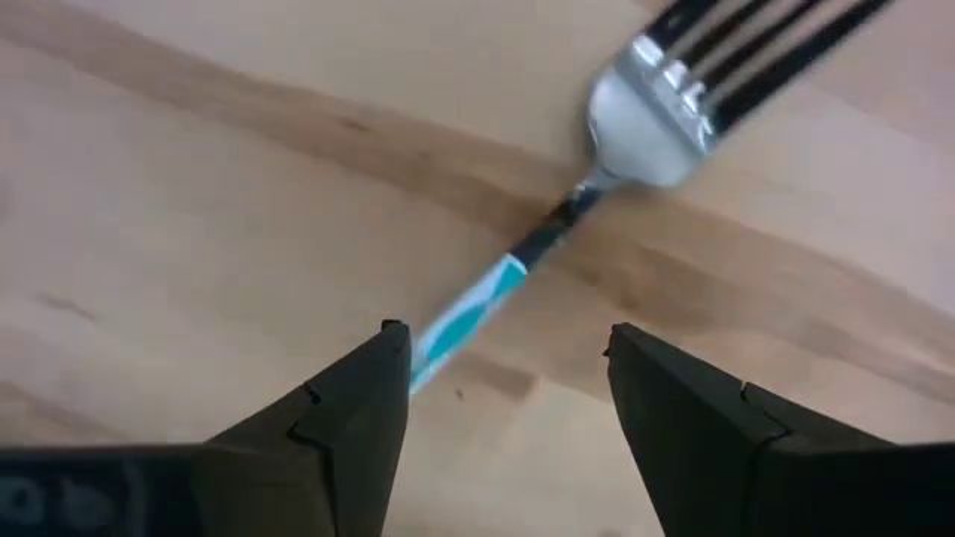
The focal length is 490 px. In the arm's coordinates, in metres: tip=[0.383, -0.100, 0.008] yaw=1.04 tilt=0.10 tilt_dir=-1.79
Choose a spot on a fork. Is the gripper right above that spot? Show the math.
Fork: pixel (672, 102)
Where the gripper would land: (522, 308)
Gap right in the picture ≈ 0.031 m
Gap up in the picture ≈ 0.053 m
Picture right, in the arm's axes = (cos(yaw), sin(yaw)) = (cos(1.04), sin(1.04)) = (0.506, 0.862)
Picture up, in the arm's axes = (-sin(yaw), cos(yaw)) = (-0.862, 0.506)
Move = gap right · picture right + gap up · picture up = 0.031 · (0.506, 0.862) + 0.053 · (-0.862, 0.506) = (-0.030, 0.054) m
Goal = tip + move = (0.383, -0.100) + (-0.030, 0.054) = (0.353, -0.046) m
Distance to move = √((-0.030)² + 0.054²) = 0.062 m
Lined up (within 0.02 m)? 0.062 ≥ 0.02, so no
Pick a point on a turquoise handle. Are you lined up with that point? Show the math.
Turquoise handle: pixel (452, 330)
Where the gripper would land: (522, 308)
Gap right in the picture ≈ -0.017 m
Gap up in the picture ≈ -0.003 m
Picture right, in the arm's axes = (cos(yaw), sin(yaw)) = (cos(1.04), sin(1.04)) = (0.506, 0.862)
Picture up, in the arm's axes = (-sin(yaw), cos(yaw)) = (-0.862, 0.506)
Move = gap right · picture right + gap up · picture up = -0.017 · (0.506, 0.862) + (-0.003) · (-0.862, 0.506) = (-0.006, -0.016) m
Goal = tip + move = (0.383, -0.100) + (-0.006, -0.016) = (0.377, -0.116) m
Distance to move = √((-0.006)² + (-0.016)²) = 0.017 m
Lined up (within 0.02 m)? 0.017 < 0.02, so yes
